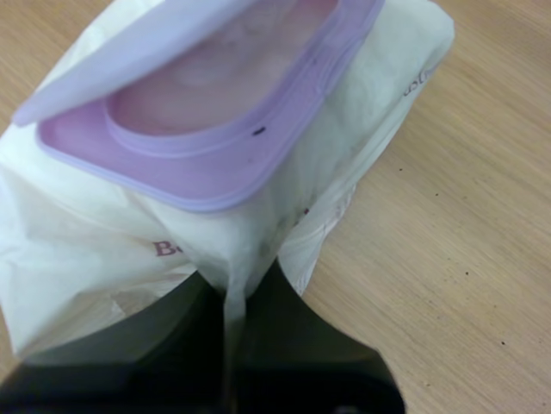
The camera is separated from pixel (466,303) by 0.157 metres.
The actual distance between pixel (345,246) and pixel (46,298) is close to 0.127 metres.
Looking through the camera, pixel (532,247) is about 0.176 metres away.
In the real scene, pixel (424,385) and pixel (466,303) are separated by 0.044 metres, point to point.
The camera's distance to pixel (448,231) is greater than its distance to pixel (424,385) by 0.033 metres.
